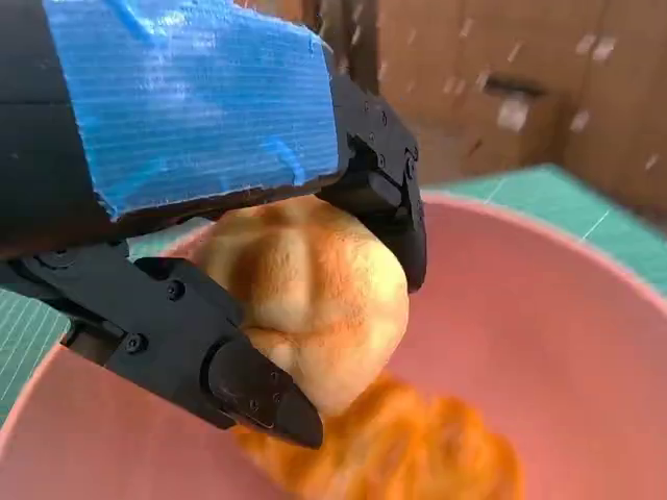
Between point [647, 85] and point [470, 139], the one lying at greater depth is point [470, 139].
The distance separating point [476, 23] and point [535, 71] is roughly 0.3 m.
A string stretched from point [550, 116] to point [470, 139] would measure 0.3 m.
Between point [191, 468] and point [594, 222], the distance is 0.3 m.
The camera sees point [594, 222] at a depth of 0.3 m.
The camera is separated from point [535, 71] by 1.5 m.
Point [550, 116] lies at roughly 1.4 m from the camera.
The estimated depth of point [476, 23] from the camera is 1.7 m.
